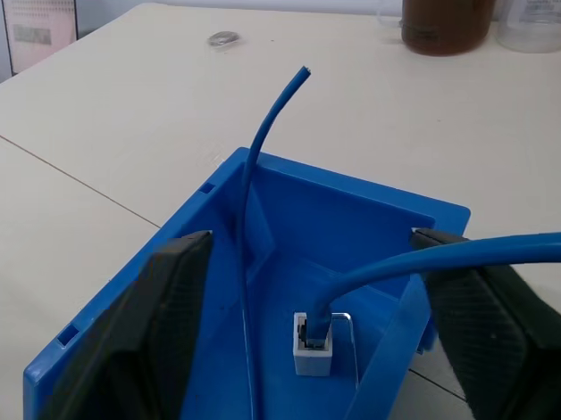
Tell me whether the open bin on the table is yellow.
No, the bin is blue.
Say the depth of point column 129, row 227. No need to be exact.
13 inches
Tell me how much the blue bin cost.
Can't tell its price from a photo
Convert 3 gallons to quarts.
3 gallons equals 12 quarts.
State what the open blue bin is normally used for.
Holding and organizing small items
